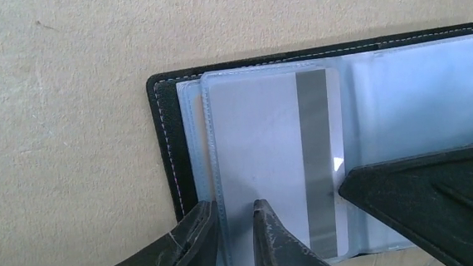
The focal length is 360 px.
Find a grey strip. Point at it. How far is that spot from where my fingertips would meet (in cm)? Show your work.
Where the fingertips would meet: at (234, 208), depth ~ 14.8 cm
Grey strip: at (313, 100), depth ~ 15.0 cm
Ahead = object depth - fingertip depth = 15.0 - 14.8 = 0.2 cm
Right of the fingertips ~ 3.3 cm
Down from the fingertips ~ -4.5 cm
Total distance = sqrt(ahead**2 + right**2 + down**2) = sqrt(0.2**2 + 3.3**2 + (-4.5)**2) = 5.6 cm
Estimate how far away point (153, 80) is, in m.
0.142
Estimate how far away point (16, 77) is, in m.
0.131
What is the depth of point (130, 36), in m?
0.140
